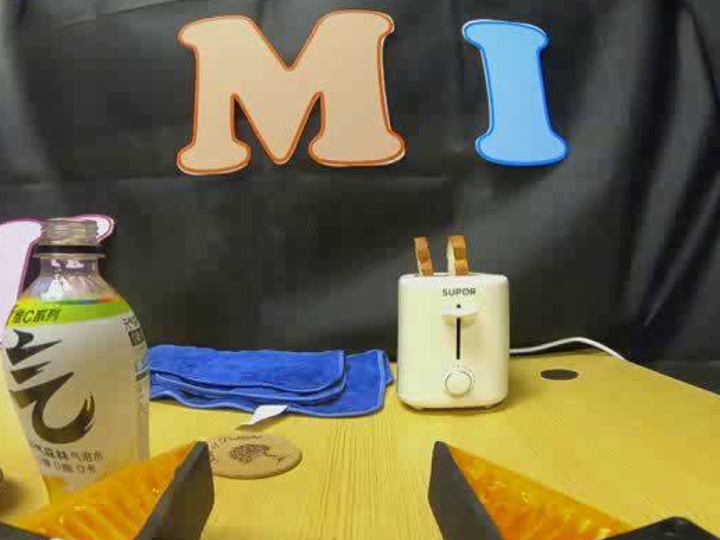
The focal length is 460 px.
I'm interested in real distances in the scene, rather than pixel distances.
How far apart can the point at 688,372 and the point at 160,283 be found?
90.9 centimetres

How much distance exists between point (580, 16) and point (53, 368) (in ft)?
2.914

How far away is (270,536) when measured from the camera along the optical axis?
0.243 metres

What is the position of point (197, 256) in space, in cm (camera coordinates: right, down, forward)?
(-24.3, -2.2, 62.7)

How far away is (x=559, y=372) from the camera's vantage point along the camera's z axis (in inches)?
22.25

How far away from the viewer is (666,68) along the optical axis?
581 mm

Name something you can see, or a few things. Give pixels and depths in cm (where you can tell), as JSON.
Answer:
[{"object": "coaster", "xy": [254, 454], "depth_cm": 37.6}, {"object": "water bottle", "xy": [73, 373]}]

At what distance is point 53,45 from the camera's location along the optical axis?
1.946ft

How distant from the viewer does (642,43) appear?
1.892 ft

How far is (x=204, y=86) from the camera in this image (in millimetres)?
589

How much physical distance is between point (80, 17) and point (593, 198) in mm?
1002

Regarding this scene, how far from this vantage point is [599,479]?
0.273 metres

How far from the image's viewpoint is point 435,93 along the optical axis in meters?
0.598

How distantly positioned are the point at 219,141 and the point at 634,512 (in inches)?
26.76

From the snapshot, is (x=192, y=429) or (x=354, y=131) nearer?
(x=192, y=429)

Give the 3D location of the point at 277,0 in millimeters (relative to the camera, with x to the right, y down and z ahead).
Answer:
(-128, -501, 590)

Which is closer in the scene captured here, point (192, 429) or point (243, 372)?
point (192, 429)
